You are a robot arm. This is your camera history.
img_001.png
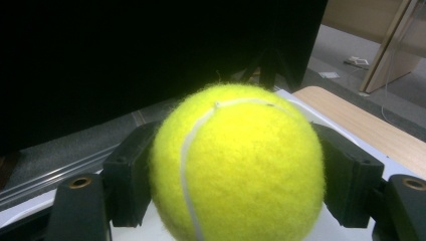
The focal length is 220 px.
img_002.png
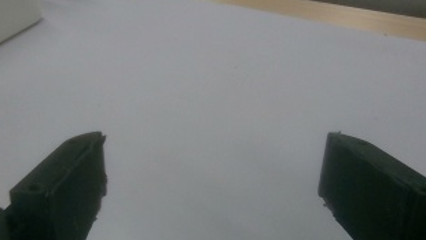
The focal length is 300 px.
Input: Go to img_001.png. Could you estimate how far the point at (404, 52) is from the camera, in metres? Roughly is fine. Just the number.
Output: 1.4
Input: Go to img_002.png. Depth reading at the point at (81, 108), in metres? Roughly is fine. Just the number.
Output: 0.3
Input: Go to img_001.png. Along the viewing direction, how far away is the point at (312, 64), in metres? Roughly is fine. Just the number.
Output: 1.9
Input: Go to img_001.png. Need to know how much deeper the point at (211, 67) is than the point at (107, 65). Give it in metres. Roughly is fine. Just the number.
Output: 0.3
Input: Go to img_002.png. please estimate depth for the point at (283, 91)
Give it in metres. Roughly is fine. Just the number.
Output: 0.3
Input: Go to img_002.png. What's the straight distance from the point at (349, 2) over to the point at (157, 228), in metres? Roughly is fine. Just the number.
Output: 2.1
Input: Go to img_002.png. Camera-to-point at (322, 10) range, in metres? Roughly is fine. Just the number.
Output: 0.4
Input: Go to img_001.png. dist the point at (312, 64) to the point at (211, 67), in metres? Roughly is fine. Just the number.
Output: 1.0
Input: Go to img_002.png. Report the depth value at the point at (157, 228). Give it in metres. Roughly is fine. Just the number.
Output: 0.2
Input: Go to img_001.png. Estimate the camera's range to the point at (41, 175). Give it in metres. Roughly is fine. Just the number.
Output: 1.1
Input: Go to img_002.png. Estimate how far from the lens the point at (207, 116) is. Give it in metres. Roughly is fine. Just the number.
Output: 0.3
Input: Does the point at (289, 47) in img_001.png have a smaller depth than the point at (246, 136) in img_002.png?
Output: no
